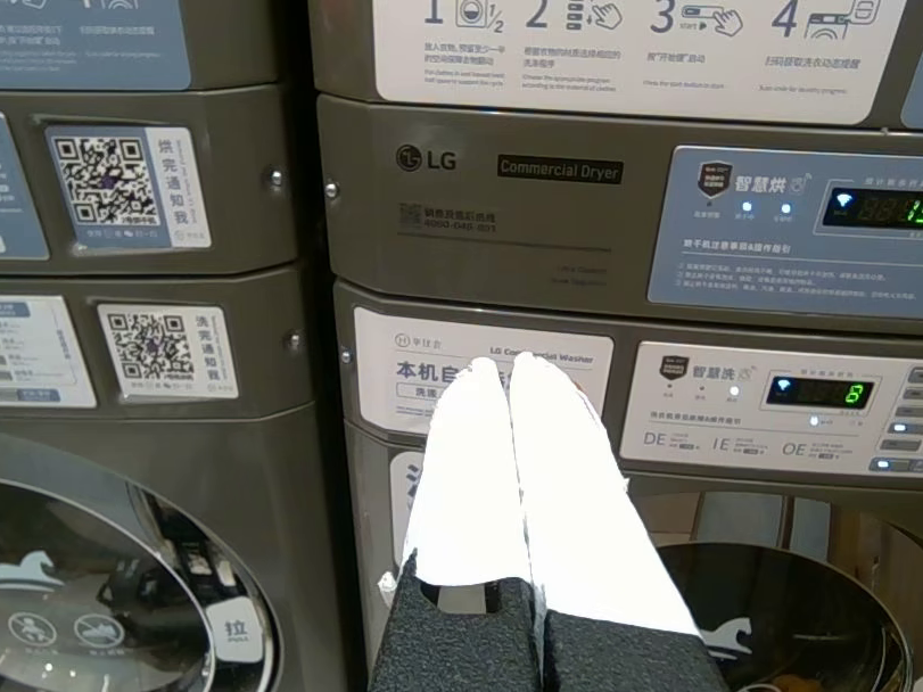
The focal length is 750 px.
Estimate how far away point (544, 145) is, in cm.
45.2
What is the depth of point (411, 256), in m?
0.51
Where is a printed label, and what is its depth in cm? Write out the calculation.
Pixel: (774, 60)
Edges: (376, 62), (886, 62)
Apparent size = 886 - 376 = 510 px
Actual size ≈ 28.6 cm
Distance from the camera = focal length · actual size / apparent size = 750 · 28.6 / 510 = 42.1 cm
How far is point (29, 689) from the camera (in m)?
0.90
